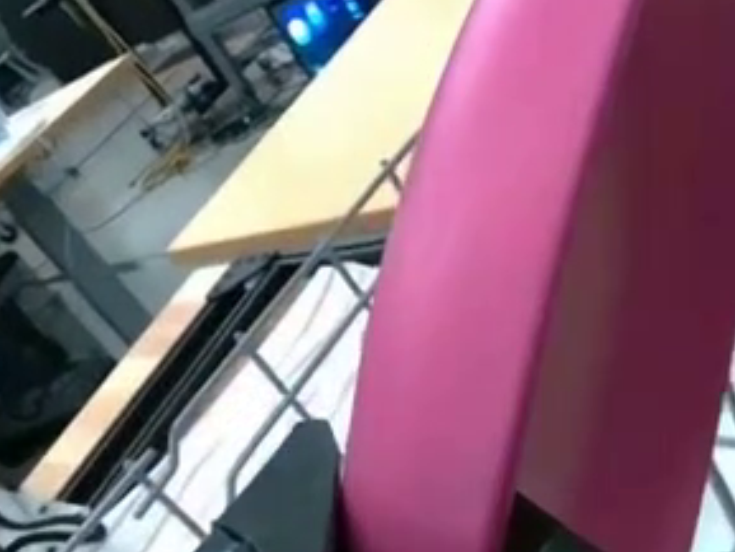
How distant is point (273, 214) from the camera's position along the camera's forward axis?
92.4cm

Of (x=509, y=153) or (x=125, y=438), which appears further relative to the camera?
(x=125, y=438)

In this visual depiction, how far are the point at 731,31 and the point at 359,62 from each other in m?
1.062

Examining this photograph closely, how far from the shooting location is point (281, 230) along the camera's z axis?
883 mm

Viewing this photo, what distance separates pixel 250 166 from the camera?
1.098 meters

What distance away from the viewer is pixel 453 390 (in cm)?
7.2

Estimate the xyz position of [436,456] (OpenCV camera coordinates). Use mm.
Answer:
(6, 16, 71)

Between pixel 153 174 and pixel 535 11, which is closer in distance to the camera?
pixel 535 11

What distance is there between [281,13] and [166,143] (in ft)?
4.809

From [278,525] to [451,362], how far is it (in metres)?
0.021

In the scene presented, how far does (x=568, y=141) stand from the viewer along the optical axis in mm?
73

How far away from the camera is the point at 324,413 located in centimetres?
57.7

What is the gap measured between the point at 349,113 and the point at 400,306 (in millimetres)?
985

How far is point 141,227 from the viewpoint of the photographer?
360.5cm

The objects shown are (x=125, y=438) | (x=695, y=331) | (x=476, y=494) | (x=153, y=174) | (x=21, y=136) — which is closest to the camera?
(x=476, y=494)

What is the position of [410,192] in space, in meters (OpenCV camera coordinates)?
(0.004, -0.008, 0.080)

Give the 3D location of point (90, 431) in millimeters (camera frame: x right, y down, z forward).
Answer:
(-262, 146, 754)

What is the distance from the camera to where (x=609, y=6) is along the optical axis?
76 mm

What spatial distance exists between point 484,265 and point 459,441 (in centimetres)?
1.5

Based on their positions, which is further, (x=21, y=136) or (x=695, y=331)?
(x=21, y=136)

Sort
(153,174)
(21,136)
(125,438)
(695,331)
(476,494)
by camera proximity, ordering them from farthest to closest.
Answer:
(153,174), (21,136), (125,438), (695,331), (476,494)

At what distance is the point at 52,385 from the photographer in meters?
2.536

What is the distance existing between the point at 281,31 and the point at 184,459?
2.891m
